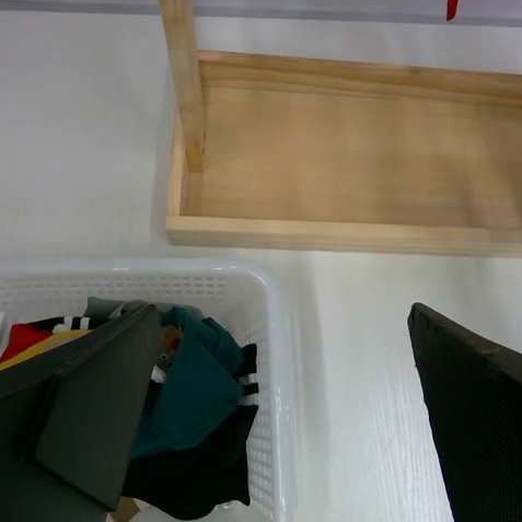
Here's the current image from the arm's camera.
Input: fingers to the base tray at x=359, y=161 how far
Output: 432 mm
